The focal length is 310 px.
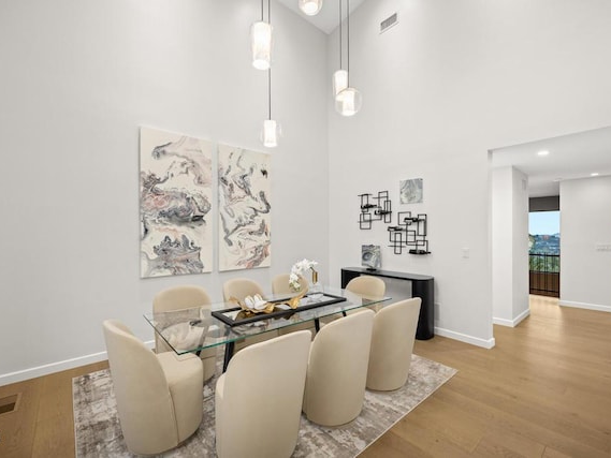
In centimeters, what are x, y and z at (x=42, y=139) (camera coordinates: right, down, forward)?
(-257, -87, 295)

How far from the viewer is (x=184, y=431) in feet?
6.20

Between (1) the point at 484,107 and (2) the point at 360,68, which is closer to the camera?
(1) the point at 484,107

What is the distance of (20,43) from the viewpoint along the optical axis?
9.36 ft

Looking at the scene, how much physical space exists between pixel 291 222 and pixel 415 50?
309 centimetres

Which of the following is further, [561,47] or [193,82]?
[193,82]

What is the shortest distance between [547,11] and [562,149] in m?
1.50

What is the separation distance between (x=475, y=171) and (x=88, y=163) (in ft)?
14.5

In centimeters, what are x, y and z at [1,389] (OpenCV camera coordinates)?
(-270, 143, 266)

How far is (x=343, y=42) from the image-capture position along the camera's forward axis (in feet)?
17.8

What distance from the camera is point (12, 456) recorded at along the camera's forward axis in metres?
1.85

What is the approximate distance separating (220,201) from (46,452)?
2881 millimetres

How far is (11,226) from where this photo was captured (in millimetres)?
2792

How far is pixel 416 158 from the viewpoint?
14.5ft

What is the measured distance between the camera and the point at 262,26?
2.32 meters

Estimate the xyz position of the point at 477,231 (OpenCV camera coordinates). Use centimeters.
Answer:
(210, 3, 383)

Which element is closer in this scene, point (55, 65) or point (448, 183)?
point (55, 65)

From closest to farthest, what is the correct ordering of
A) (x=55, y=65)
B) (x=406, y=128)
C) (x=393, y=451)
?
1. (x=393, y=451)
2. (x=55, y=65)
3. (x=406, y=128)

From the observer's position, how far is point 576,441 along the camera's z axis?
2.08m

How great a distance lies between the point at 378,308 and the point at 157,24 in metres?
4.32

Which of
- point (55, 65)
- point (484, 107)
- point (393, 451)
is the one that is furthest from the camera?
point (484, 107)

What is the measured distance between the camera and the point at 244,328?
216cm

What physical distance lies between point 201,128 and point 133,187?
1.17 meters
